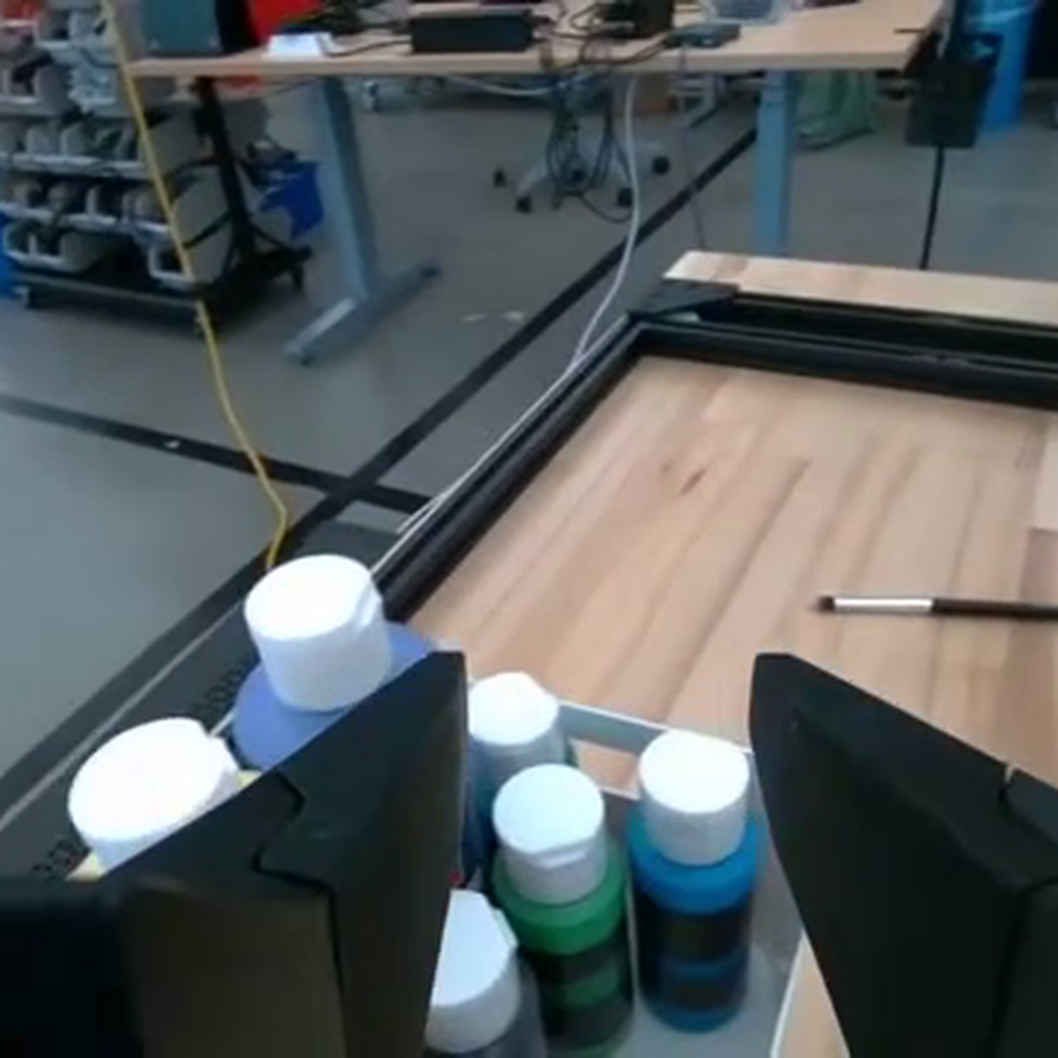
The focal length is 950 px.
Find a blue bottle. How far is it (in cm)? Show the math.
Position in the image: (692, 836)
Endpoints: (633, 881), (756, 881)
Size in pixels = 756 - 633 = 123 px
True size ≈ 3.1 cm
Depth = focal length * true size / size in pixels = 950 * 3.1 / 123 = 23.9 cm
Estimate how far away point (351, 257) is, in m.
2.772
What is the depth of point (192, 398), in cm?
252.9
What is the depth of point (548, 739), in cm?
24.7
